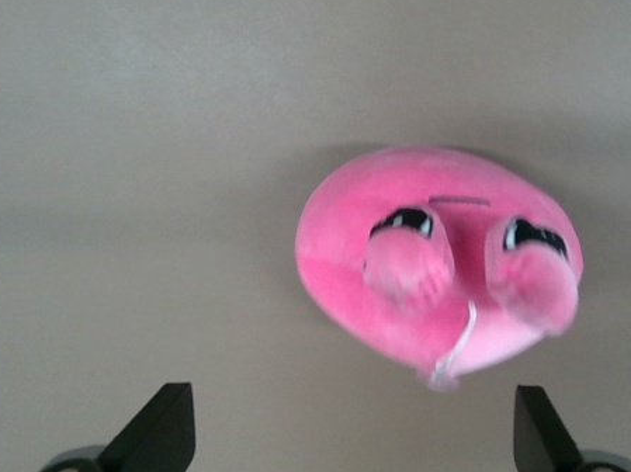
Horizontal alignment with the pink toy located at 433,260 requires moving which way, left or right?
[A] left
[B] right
B
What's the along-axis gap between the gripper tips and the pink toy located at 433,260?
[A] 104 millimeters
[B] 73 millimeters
A
